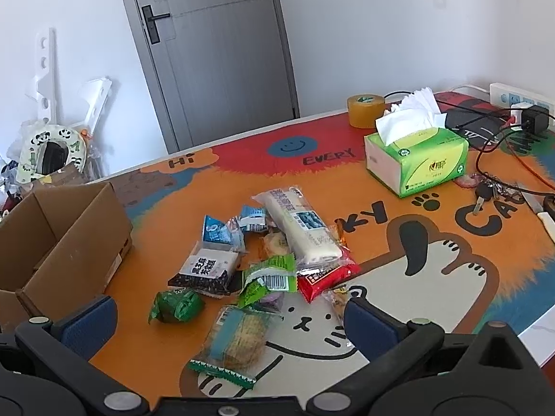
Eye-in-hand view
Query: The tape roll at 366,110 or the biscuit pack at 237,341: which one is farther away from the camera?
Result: tape roll
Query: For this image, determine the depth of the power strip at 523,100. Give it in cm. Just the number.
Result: 52.3
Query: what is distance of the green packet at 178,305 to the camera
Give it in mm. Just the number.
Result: 333
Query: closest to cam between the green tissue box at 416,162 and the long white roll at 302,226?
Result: long white roll
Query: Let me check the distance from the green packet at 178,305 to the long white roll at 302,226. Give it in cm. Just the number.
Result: 14.5
